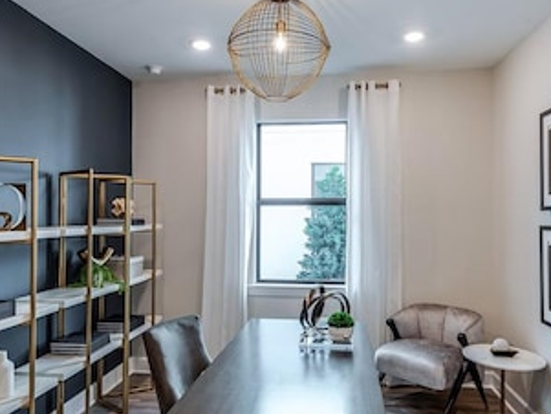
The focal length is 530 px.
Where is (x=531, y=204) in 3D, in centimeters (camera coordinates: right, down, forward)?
(168, -1, 349)

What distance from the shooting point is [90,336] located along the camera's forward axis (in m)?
3.22

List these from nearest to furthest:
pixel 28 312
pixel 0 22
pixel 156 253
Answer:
pixel 28 312
pixel 0 22
pixel 156 253

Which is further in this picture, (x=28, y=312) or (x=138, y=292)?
(x=138, y=292)

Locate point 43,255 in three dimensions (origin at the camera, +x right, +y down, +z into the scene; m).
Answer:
(-1.50, 0.32, 3.46)

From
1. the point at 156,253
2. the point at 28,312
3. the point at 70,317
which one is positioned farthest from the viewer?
the point at 156,253

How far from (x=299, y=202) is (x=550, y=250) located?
7.21 feet

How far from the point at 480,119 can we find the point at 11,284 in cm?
363

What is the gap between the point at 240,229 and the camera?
4499mm

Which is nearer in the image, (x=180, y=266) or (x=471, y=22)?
(x=471, y=22)

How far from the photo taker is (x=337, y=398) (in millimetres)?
1820

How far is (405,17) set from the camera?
10.9 ft

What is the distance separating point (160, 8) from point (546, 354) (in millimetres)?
3144

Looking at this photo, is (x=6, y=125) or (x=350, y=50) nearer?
(x=6, y=125)

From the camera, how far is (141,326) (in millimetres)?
3907

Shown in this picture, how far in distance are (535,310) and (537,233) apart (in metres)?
0.51

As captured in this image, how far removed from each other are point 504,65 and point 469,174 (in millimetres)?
865

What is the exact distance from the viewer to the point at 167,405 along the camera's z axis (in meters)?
2.04

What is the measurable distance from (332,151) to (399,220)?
0.90 metres

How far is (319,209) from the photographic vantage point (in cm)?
475

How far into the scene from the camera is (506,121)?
160 inches

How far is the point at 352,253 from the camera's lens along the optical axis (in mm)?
4381

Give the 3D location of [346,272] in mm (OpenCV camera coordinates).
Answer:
(597, 552, 4404)
